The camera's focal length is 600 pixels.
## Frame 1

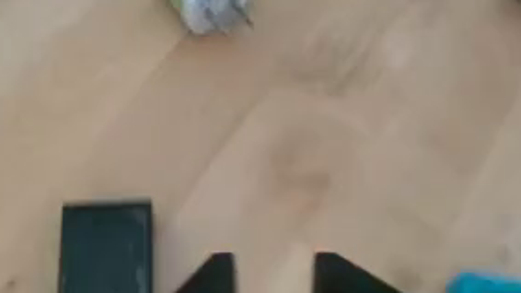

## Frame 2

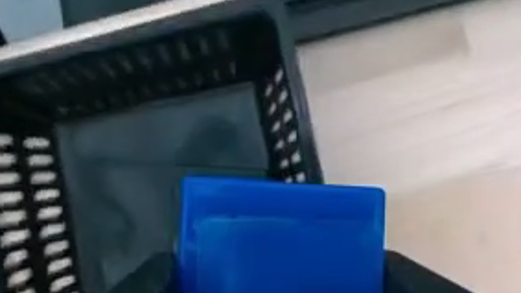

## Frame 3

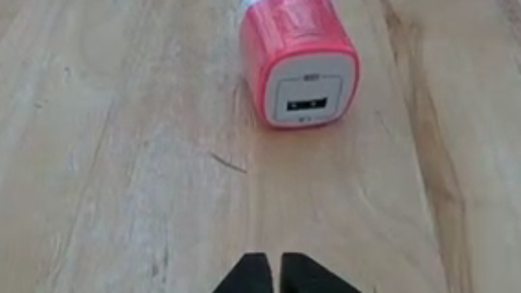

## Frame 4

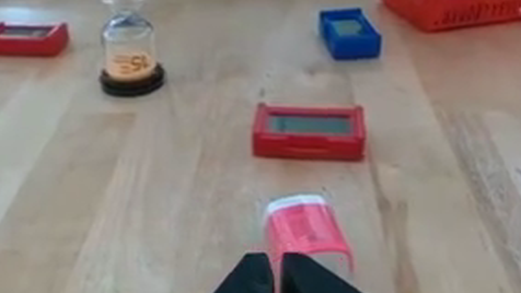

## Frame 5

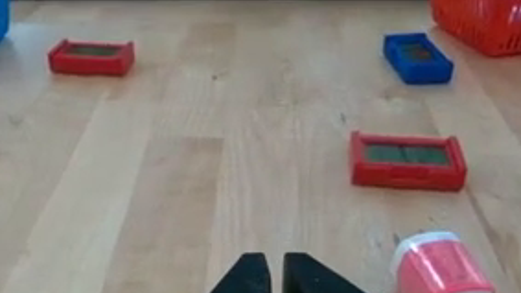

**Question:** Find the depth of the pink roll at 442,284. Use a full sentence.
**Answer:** The pink roll at 442,284 is at a depth of 24.1 cm.

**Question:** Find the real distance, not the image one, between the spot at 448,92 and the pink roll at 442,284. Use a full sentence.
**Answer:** Measured point to point, the spot at 448,92 and the pink roll at 442,284 are 23.4 cm apart.

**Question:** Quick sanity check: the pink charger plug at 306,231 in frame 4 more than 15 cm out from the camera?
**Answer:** yes

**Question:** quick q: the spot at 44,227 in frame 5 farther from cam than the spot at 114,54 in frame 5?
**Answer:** no

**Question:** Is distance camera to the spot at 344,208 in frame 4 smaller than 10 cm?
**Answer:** no

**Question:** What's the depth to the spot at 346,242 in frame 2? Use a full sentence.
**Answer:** The range from the camera to the spot at 346,242 in frame 2 is 9.5 cm.

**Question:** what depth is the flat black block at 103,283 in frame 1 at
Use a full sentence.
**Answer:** As far as I can tell, the flat black block at 103,283 in frame 1 is 20.7 cm from the camera.

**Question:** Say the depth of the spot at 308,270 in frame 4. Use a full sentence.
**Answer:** Looking through the camera, the spot at 308,270 in frame 4 is about 9.6 cm away.

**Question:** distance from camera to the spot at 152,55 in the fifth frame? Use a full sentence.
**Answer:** Seen from the camera, the spot at 152,55 in the fifth frame lies at a depth of 50.1 cm.

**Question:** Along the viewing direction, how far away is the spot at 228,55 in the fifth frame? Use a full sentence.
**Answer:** Relative to the camera, the spot at 228,55 in the fifth frame sits at a depth of 50.2 cm.

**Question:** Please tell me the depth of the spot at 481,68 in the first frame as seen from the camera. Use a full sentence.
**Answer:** The range from the camera to the spot at 481,68 in the first frame is 27.5 cm.

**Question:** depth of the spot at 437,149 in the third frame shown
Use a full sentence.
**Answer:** The distance from the camera to the spot at 437,149 in the third frame shown is 18.1 cm.

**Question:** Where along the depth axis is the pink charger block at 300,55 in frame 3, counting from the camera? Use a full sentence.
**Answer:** The pink charger block at 300,55 in frame 3 lies at roughly 16.5 cm from the camera.

